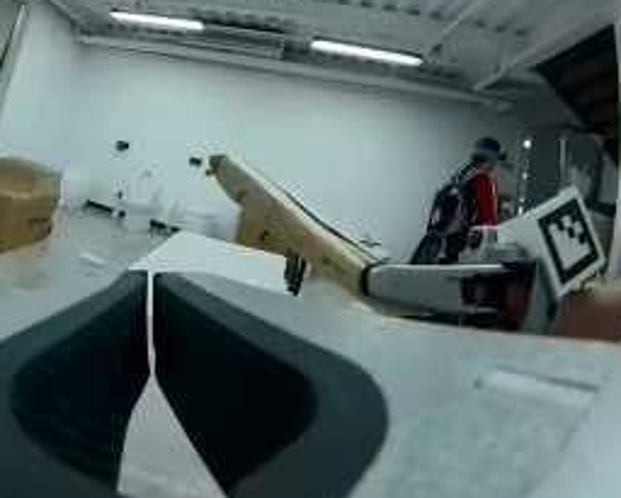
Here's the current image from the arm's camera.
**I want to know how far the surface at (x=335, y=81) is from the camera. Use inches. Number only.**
179.5

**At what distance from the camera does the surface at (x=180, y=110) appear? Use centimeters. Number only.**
440.3

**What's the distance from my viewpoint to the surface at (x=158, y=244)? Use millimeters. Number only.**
4255

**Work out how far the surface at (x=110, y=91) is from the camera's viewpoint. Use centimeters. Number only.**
414.0

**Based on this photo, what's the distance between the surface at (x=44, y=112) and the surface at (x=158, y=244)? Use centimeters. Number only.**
245.3

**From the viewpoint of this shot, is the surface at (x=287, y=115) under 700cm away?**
yes

